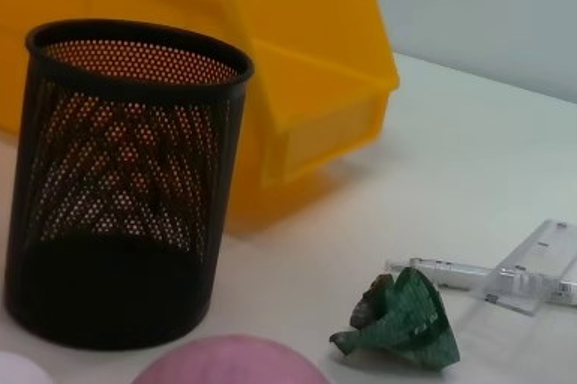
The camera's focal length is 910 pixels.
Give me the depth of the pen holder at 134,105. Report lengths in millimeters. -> 310 mm.
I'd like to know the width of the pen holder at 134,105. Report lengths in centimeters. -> 7.5 cm.
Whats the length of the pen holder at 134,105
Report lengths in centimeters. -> 12.8 cm.
